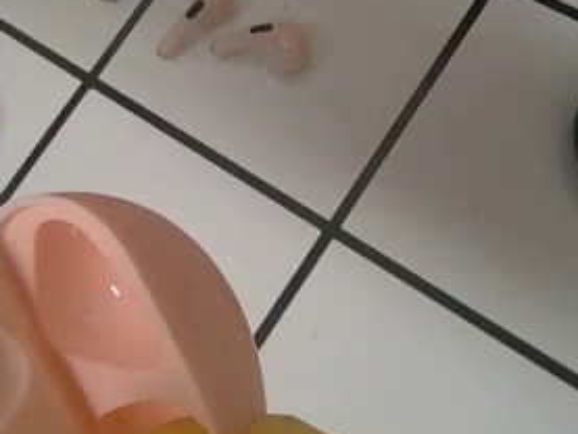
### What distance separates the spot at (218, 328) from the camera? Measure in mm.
The camera sees the spot at (218, 328) at a depth of 87mm.

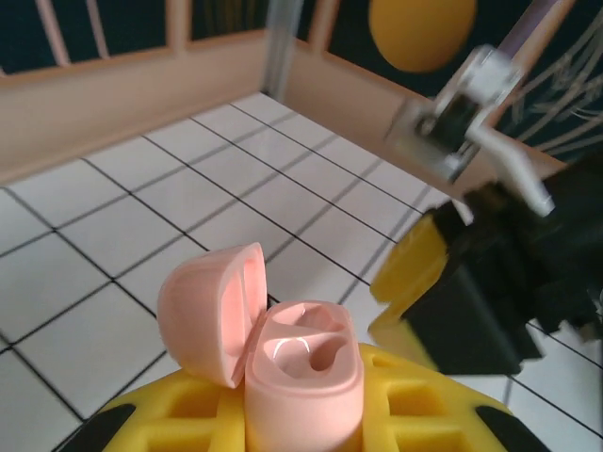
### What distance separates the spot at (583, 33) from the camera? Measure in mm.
The camera sees the spot at (583, 33) at a depth of 520mm.

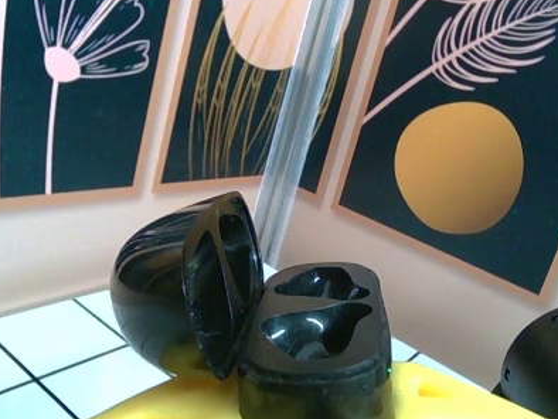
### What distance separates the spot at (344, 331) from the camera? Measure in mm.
The camera sees the spot at (344, 331) at a depth of 84mm.

